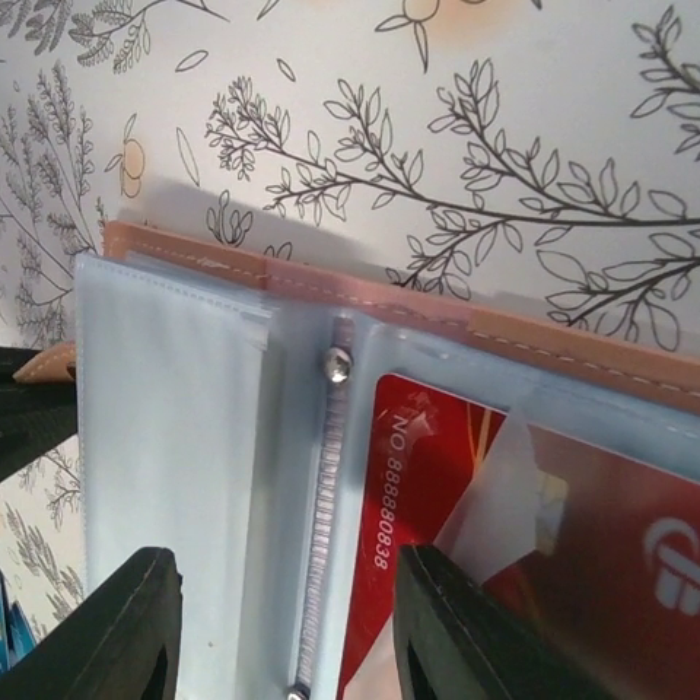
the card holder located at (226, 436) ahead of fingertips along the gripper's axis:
2 cm
